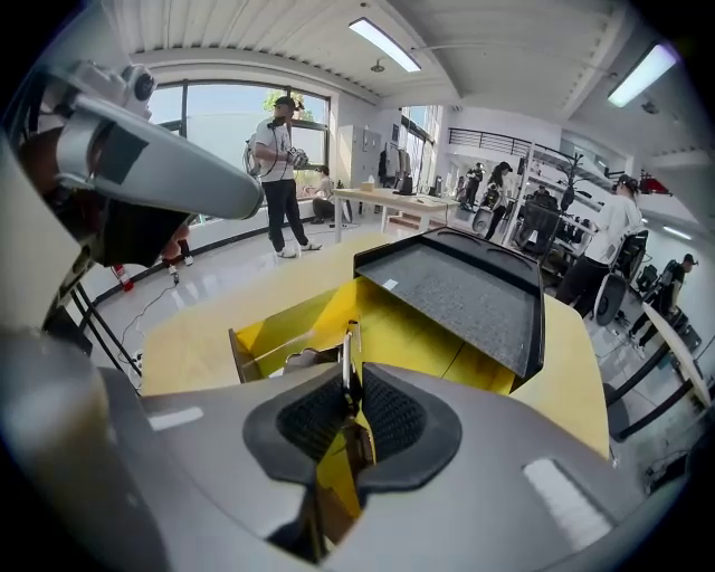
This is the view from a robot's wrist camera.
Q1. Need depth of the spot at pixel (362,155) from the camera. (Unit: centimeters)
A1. The spot at pixel (362,155) appears at a camera distance of 996.8 centimeters.

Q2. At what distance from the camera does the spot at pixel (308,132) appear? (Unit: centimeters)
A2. The spot at pixel (308,132) is at a depth of 876.7 centimeters.

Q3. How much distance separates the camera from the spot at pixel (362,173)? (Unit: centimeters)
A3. In this image, the depth of the spot at pixel (362,173) is roughly 1073.0 centimeters.

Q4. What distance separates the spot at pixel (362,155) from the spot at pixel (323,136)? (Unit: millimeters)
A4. The distance separating the spot at pixel (362,155) and the spot at pixel (323,136) is roughly 3132 millimeters.

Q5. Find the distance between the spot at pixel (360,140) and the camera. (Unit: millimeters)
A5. The camera sees the spot at pixel (360,140) at a depth of 9246 millimeters.

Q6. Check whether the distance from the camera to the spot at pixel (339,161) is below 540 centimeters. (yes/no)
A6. No.

